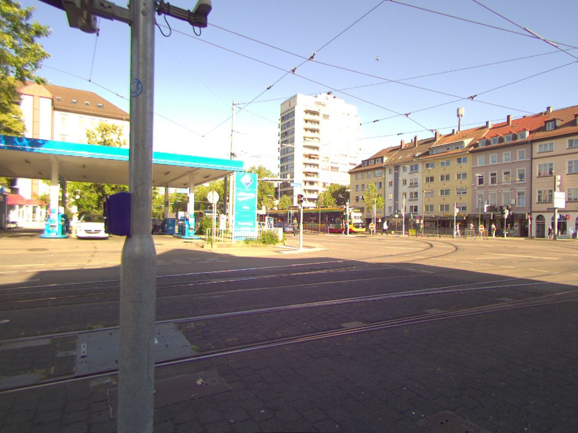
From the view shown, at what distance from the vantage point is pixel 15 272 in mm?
9217

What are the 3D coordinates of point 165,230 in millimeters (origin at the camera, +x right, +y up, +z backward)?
(-10744, -1150, -31176)

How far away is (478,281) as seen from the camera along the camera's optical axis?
814cm

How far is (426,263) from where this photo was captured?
11.5 meters

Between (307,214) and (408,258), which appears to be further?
(307,214)

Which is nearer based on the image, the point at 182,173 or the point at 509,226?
the point at 182,173

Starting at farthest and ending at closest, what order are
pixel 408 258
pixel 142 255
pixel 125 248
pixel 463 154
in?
pixel 463 154
pixel 125 248
pixel 142 255
pixel 408 258

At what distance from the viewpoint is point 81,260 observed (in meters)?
12.8

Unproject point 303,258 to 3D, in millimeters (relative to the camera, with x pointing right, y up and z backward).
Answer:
(508, -1457, -12789)

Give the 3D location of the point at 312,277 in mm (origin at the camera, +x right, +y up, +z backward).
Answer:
(554, -1375, -8352)

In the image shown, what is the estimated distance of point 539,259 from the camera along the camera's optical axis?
13.3 meters

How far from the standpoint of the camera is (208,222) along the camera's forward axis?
34.9 m

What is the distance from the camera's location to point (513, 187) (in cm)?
5642

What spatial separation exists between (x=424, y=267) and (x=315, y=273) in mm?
3706

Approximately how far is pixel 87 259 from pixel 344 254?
961 cm

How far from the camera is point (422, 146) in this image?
2962 inches

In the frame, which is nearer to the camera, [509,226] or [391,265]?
[391,265]

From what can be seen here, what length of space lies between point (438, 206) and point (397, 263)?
206 ft

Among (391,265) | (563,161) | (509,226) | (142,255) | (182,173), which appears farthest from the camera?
(509,226)

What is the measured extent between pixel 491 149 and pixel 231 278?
6385 cm

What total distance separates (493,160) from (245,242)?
55.5 metres

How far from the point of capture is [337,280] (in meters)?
8.07

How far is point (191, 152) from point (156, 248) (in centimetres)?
848
